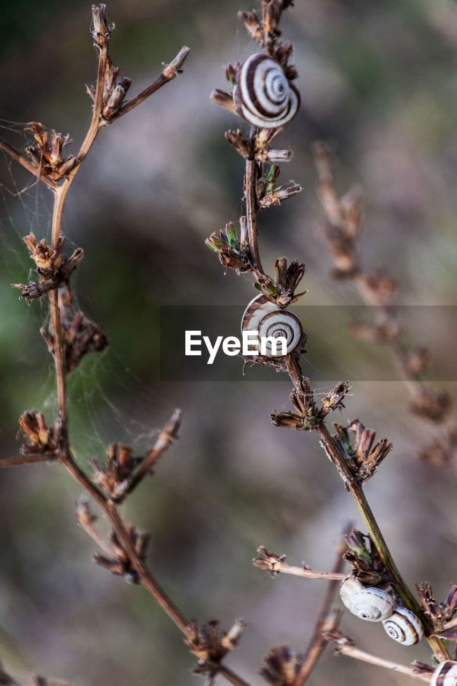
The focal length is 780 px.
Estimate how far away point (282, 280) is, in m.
0.136
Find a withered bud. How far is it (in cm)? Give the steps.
Position in the image: (77, 340)
Endpoints: (47, 347), (104, 334)
Apparent size = sqrt((104 - 47)^2 + (347 - 334)^2) = 58 px
Real size ≈ 1.3 cm
Distance from the camera = focal length * real size / apparent size = 780 * 1.3 / 58 = 17.5 cm
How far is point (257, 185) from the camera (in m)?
0.139
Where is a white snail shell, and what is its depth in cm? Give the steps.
Position in the image: (265, 92)
Endpoints: (248, 57), (280, 125)
Apparent size = sqrt((280 - 248)^2 + (125 - 57)^2) = 75 px
Real size ≈ 1.3 cm
Distance from the camera = focal length * real size / apparent size = 780 * 1.3 / 75 = 13.5 cm
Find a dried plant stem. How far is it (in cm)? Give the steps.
Position in the image: (367, 515)
Endpoints: (289, 357), (441, 659)
Apparent size = sqrt((441 - 289)^2 + (659 - 357)^2) = 338 px
Real size ≈ 6.1 cm
Distance from the camera = focal length * real size / apparent size = 780 * 6.1 / 338 = 14.1 cm
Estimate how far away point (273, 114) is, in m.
0.131
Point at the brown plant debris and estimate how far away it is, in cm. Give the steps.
Position in the image: (48, 267)
Endpoints: (26, 302), (65, 239)
Apparent size = sqrt((65 - 26)^2 + (302 - 239)^2) = 74 px
Real size ≈ 1.5 cm
Distance from the camera = focal length * real size / apparent size = 780 * 1.5 / 74 = 15.8 cm
